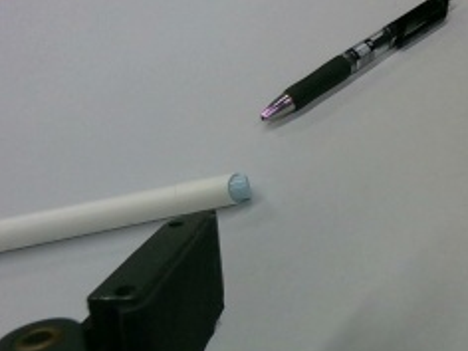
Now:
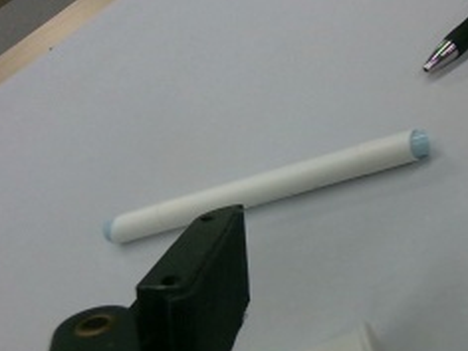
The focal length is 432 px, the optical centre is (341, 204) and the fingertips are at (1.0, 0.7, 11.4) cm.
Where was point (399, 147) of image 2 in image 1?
[218, 189]
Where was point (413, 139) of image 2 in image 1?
[234, 183]
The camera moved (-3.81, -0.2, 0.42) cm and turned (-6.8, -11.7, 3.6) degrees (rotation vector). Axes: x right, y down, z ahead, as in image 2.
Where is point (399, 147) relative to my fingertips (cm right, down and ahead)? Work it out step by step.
In image 1: (218, 189)
Lens distortion: small
Without the rotation = (218, 189) rotated by (6.8, 11.7, -3.6) degrees = (306, 143)
Disparity in x = 306 - 399 = -93 px
Pixels from centre = 306 - 341 = -35 px
Depth = (focal length * move right - pixels from centre * move ahead) / disparity = (432 * (-3.81) - (-35) * 0.42) / (-93) = (-1645.92 - (-14.7)) / (-93) = -1631.22 / (-93) = 17.5 cm
Right of the camera = (x - centre x) * depth / focal length = (399 - 341) * 17.5 / 432 = 2.3 cm
Down from the camera = (y - centre y) * depth / focal length = (147 - 204) * 17.5 / 432 = -2.3 cm
Offset = (right, down, depth) - fingertips = (2.3, -2.3, 17.5) - (1.0, 0.7, 11.4) = (1.3, -3.0, 6.1) cm
Between the fingers? no
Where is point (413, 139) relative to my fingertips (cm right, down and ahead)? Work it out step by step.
In image 1: (234, 183)
Lens distortion: small
Without the rotation = (234, 183) rotated by (6.8, 11.7, -3.6) degrees = (321, 136)
Disparity in x = 321 - 413 = -92 px
Pixels from centre = 321 - 341 = -20 px
Depth = (focal length * move right - pixels from centre * move ahead) / disparity = (432 * (-3.81) - (-20) * 0.42) / (-92) = (-1645.92 - (-8.4)) / (-92) = -1637.52 / (-92) = 17.8 cm
Right of the camera = (x - centre x) * depth / focal length = (413 - 341) * 17.8 / 432 = 3.0 cm
Down from the camera = (y - centre y) * depth / focal length = (139 - 204) * 17.8 / 432 = -2.7 cm
Offset = (right, down, depth) - fingertips = (3.0, -2.7, 17.8) - (1.0, 0.7, 11.4) = (2.0, -3.4, 6.4) cm
Between the fingers? no
